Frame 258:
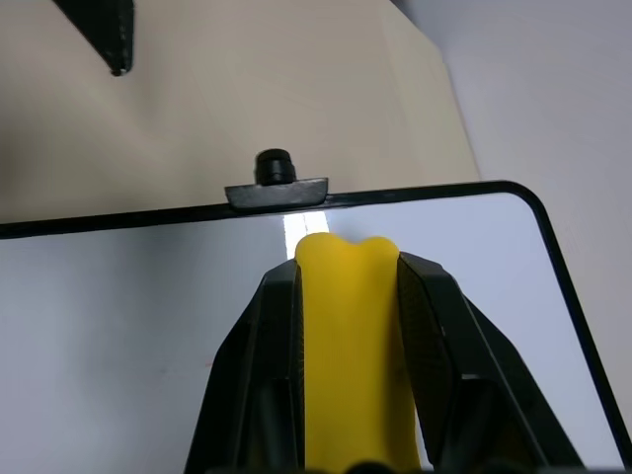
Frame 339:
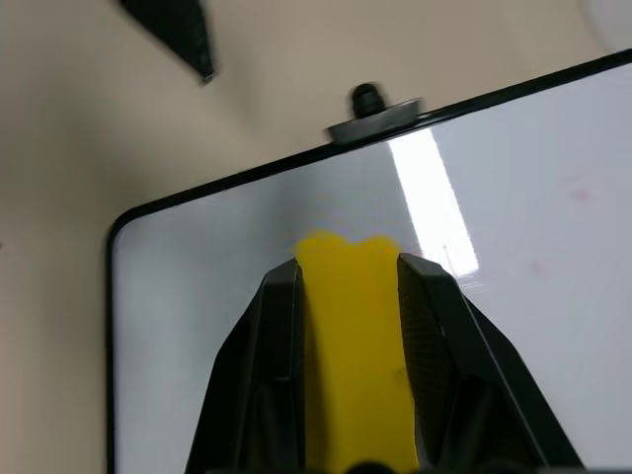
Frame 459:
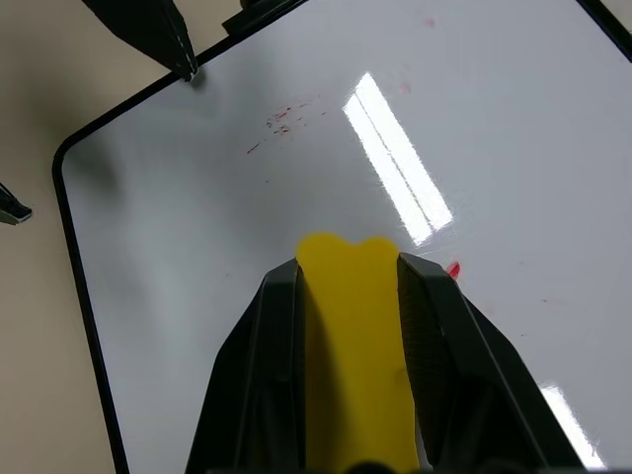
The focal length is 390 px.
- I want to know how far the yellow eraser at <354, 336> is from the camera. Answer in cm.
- 9.2 cm
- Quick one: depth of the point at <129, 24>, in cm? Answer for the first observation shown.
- 9.8 cm
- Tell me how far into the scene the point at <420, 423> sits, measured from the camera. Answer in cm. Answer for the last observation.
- 7.8 cm
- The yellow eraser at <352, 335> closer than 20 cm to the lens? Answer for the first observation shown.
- yes
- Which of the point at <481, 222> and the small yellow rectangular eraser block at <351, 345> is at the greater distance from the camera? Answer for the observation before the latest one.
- the point at <481, 222>
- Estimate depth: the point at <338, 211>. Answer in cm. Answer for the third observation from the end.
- 12.7 cm
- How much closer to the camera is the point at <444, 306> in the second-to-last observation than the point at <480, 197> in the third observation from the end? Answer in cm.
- 6.2 cm
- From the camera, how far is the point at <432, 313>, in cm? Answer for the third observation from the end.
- 7.2 cm
